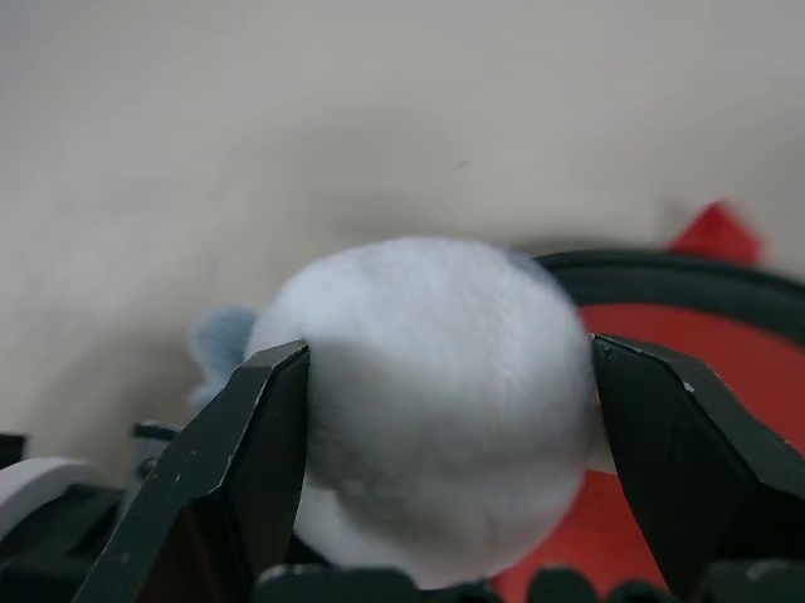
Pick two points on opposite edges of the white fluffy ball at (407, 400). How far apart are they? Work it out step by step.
Physical span ≈ 6.5 cm
Edges: (331, 255), (497, 571)
Span in pixels = √((497 - 331)² + (571 - 255)²) = 357 px
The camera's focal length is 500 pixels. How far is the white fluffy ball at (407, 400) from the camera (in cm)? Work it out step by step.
Distance from the camera = focal length · physical span / span in pixels = 500 · 6.5 / 357 = 9.1 cm
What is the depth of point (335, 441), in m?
0.09
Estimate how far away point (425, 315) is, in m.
0.09
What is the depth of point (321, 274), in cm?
9.8
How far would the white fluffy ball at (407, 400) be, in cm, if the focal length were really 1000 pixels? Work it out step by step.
Distance from the camera = focal length · physical span / span in pixels = 1000 · 6.5 / 357 = 18.2 cm
